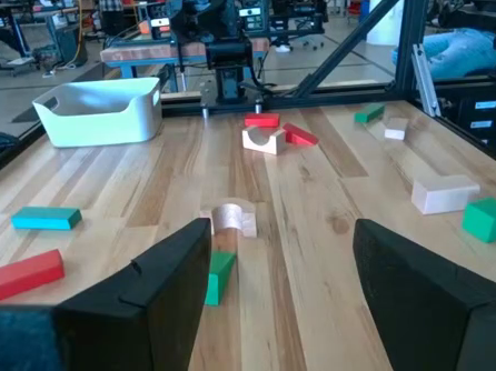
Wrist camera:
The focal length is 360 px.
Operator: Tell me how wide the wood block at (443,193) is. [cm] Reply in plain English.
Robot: For the wood block at (443,193), the width is 3.8cm.
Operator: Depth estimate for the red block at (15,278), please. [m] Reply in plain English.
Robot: Along the camera's viewing axis, the red block at (15,278) is 0.320m out.
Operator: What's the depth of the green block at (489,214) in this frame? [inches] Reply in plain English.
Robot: In camera coordinates, the green block at (489,214) has a depth of 13.5in.
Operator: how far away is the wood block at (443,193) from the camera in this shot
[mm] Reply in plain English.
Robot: The wood block at (443,193) lies at roughly 388mm from the camera.
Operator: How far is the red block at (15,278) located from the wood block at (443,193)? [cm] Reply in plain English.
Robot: The vector from the red block at (15,278) to the wood block at (443,193) has a length of 43.1cm.
